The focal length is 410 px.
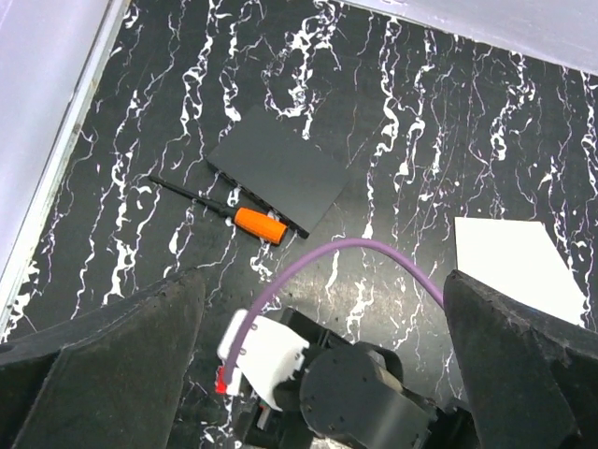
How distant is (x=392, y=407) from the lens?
0.227 m

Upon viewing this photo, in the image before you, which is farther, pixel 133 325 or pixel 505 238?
pixel 505 238

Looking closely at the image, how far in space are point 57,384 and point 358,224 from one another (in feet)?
1.557

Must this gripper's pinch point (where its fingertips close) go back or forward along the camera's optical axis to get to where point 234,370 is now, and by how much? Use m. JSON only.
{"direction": "forward", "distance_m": 0.153}

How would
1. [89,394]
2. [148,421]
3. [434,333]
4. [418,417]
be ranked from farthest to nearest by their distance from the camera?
[434,333]
[418,417]
[148,421]
[89,394]

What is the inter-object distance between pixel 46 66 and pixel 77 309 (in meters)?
0.296

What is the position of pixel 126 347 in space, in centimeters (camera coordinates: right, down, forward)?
(-4.0, 2.9, 9.6)

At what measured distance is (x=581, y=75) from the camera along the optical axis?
2.091 feet

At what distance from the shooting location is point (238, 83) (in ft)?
1.859

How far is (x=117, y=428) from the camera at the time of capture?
9.2 centimetres

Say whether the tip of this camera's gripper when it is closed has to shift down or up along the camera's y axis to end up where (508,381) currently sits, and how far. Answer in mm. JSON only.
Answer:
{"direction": "down", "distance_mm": 19}

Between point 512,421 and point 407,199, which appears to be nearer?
point 512,421

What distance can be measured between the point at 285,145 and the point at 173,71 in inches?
7.52

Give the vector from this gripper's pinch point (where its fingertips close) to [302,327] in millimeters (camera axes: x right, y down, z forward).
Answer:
(-5, 75, 220)

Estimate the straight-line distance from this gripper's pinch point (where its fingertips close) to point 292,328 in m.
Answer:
0.225

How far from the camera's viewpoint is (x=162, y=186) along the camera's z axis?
0.518 metres

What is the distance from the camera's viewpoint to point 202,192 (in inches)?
20.54

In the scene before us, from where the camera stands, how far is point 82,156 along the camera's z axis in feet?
1.700

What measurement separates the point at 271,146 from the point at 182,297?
406 millimetres

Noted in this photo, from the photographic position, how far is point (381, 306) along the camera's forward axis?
1.657 ft

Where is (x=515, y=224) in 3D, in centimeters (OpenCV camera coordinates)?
(30.9, 0.1, 55.2)

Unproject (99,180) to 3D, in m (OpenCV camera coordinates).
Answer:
(-0.243, -0.054, 0.513)

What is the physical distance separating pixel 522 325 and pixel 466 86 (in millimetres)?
607

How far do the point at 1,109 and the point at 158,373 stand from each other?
47.2 centimetres

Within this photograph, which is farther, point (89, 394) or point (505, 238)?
point (505, 238)

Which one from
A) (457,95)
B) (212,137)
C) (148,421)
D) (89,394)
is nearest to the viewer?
(89,394)

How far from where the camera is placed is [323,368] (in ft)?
0.856
